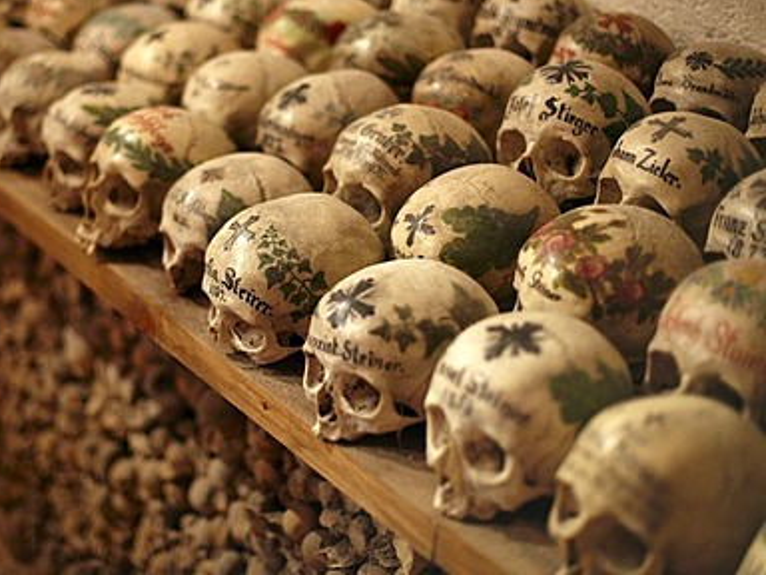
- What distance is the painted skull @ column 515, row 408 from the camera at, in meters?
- The depth of the painted skull @ column 515, row 408 is 1.28 metres.
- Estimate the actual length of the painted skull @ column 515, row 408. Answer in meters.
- At its longest, the painted skull @ column 515, row 408 measures roughly 0.17 metres.
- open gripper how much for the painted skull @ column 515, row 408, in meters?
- The real width of the painted skull @ column 515, row 408 is roughly 0.11 metres.
